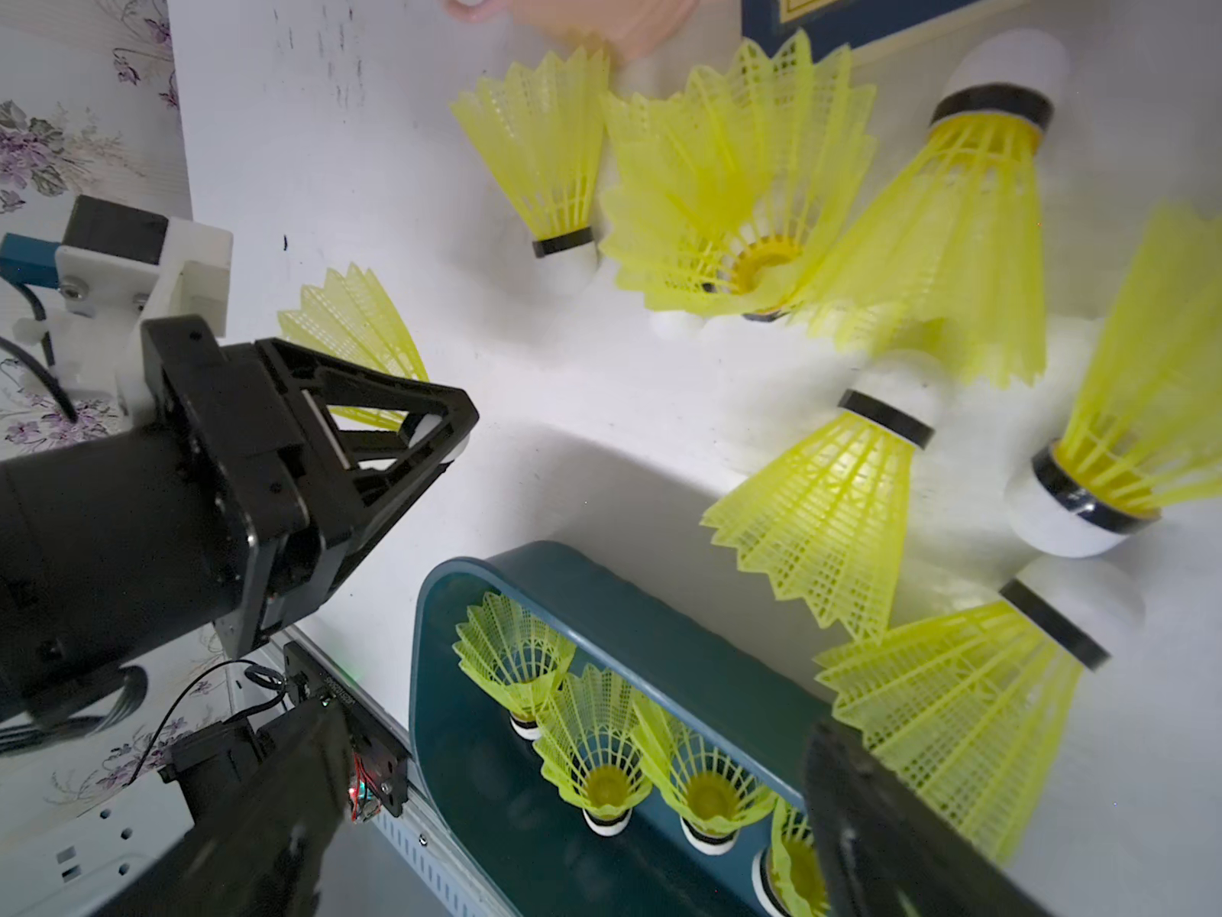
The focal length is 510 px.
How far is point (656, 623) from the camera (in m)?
0.21
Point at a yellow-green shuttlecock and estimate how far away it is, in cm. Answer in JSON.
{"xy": [512, 654], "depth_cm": 28.2}
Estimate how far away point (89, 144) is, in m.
0.49
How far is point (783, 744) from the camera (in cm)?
16.7
